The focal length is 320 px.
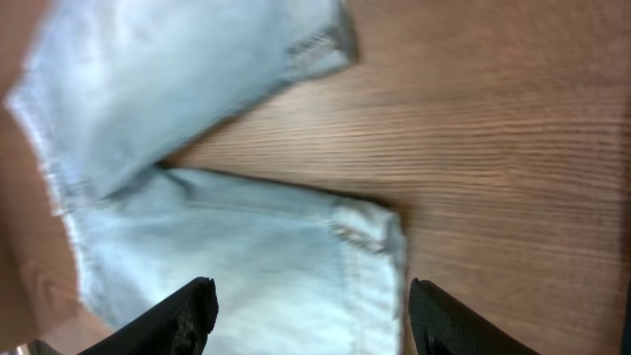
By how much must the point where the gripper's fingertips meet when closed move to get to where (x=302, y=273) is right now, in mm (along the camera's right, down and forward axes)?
(-8, 41, 156)

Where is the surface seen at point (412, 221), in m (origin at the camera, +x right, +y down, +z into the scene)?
(0.060, 0.027, 0.192)

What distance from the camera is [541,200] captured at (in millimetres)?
154

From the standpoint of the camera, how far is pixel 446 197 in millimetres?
178

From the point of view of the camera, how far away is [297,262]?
0.25 metres

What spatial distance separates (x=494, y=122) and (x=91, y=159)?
1.480 ft

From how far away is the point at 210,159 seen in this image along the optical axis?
0.28 m

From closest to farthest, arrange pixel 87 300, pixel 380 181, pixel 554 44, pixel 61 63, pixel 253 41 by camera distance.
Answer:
pixel 554 44
pixel 380 181
pixel 253 41
pixel 61 63
pixel 87 300

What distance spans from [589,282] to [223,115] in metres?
0.25

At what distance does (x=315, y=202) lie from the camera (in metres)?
0.23

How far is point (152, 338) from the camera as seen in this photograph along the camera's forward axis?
0.06 metres

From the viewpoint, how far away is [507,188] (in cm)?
16.1

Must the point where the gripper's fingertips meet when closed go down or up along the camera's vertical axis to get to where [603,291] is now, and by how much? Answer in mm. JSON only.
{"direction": "down", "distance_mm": 19}

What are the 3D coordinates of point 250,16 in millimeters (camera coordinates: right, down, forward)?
(-43, -112, 223)

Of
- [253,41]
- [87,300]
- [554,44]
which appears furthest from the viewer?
[87,300]

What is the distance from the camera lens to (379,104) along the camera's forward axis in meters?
0.19

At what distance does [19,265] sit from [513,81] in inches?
39.20

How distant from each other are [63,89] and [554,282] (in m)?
0.53

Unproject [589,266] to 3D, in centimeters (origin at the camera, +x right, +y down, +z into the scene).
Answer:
(13.1, 4.3, 14.9)

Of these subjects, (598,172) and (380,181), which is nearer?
(598,172)

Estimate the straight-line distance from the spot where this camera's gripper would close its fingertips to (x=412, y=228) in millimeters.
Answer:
116

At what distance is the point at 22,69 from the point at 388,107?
560 millimetres

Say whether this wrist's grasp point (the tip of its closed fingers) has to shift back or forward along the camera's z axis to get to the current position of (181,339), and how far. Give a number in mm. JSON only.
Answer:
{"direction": "back", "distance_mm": 20}

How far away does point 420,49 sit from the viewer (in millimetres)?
169

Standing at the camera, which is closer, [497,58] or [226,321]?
[497,58]

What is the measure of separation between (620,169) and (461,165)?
0.06m
